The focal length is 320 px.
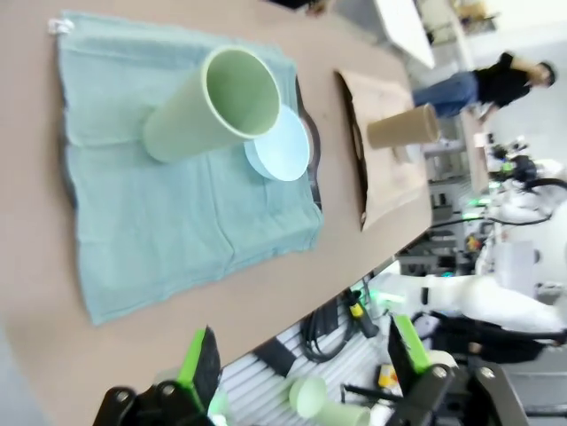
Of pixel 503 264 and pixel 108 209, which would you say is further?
pixel 503 264

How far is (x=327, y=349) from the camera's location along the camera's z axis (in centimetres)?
84.2

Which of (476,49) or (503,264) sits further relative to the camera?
(476,49)

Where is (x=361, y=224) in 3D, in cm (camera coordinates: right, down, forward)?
(16.4, -1.3, 70.5)

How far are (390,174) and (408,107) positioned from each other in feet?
1.064

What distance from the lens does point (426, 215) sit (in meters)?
1.044

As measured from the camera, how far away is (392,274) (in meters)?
1.082

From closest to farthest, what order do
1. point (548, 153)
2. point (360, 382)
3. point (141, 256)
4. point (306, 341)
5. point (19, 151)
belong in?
point (19, 151) < point (141, 256) < point (306, 341) < point (360, 382) < point (548, 153)

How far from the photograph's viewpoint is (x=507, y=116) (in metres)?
3.527

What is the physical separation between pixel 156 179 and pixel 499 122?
185.97 inches

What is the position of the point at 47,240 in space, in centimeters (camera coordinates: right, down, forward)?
(-24.5, 1.1, 26.1)

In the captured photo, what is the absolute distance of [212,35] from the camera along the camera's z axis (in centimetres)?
41.4

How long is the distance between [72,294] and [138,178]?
149 mm

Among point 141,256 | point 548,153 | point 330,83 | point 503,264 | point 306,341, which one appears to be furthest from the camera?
point 548,153

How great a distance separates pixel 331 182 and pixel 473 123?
7.328 ft

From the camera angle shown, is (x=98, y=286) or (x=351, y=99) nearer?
(x=98, y=286)

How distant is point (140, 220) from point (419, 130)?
59.0cm

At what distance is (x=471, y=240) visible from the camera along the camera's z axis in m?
2.242

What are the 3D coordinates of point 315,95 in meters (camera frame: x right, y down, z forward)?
(0.053, -0.267, 0.596)

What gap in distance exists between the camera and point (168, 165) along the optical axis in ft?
1.197

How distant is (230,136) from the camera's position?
9.89 inches

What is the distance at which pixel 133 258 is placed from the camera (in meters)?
0.323

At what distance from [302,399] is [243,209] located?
20.68 inches
